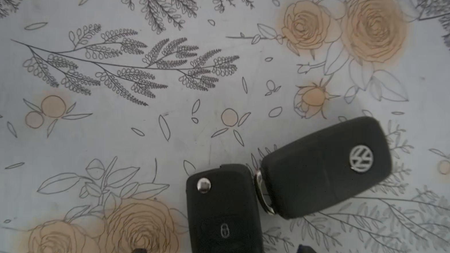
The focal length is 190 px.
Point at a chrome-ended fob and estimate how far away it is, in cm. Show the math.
Location: (222, 201)
Edge pixels: (191, 245), (261, 236)
Span in the image = √((261 − 191)² + (245 − 236)²) = 71 px
Real span ≈ 3.2 cm
Depth = focal length × real span / span in the image = 190 × 3.2 / 71 = 8.6 cm
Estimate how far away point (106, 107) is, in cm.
10.0
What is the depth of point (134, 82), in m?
0.101
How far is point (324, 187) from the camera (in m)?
0.091
